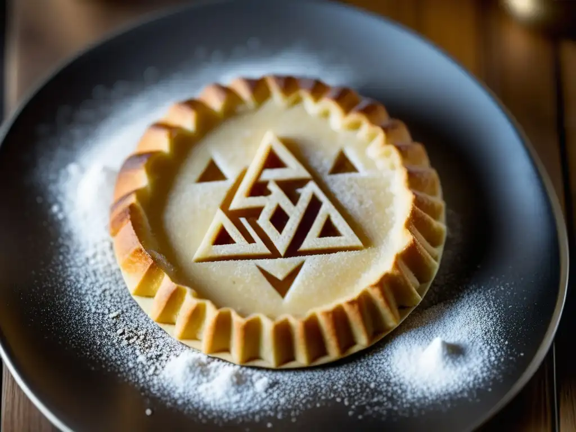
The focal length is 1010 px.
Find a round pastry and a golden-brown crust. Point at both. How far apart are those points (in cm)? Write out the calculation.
Round pastry: pixel (278, 221), depth ≈ 35.2 cm
Golden-brown crust: pixel (283, 329), depth ≈ 32.2 cm
Offset across the image ≈ 3.4 cm
Depth offset = 35.2 - 32.2 = 3.0 cm
Straight-line distance = √(offset across the image² + depth offset²) = √(3.4² + 3.0²) = 4.5 cm
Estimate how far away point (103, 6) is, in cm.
43.1
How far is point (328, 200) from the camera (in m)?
0.349
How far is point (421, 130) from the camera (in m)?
0.385
